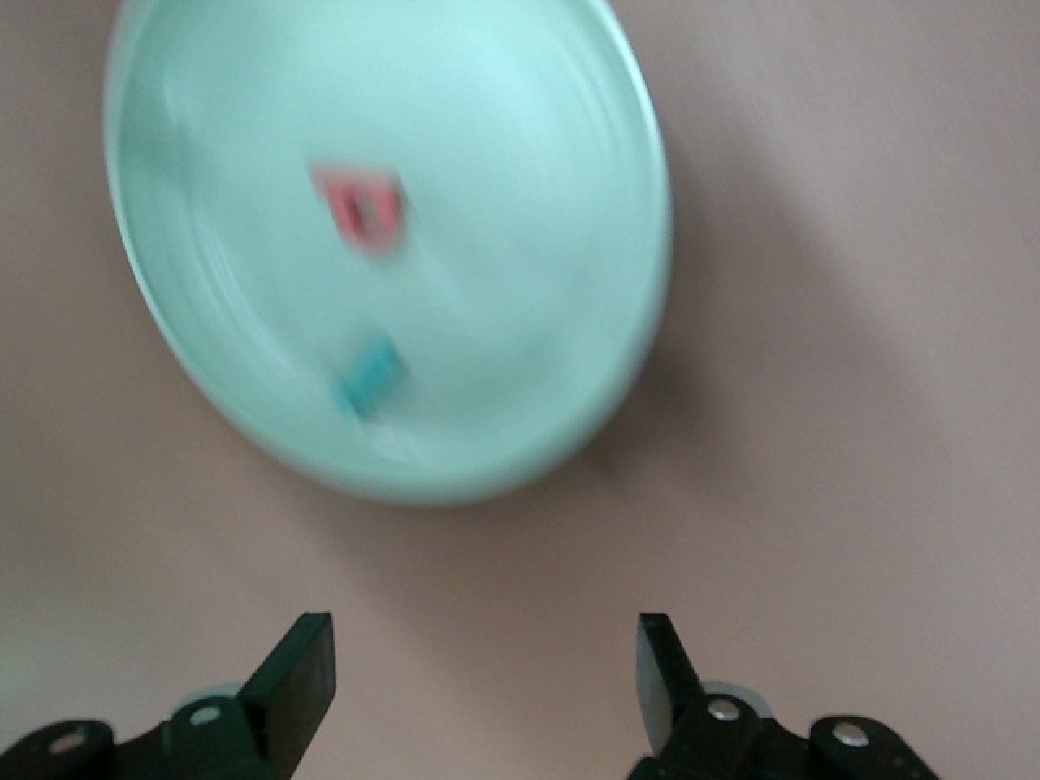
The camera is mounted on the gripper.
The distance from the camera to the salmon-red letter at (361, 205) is 0.23 metres.
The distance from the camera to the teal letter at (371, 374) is 0.25 metres.
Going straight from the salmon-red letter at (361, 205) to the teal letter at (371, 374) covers 0.07 metres.
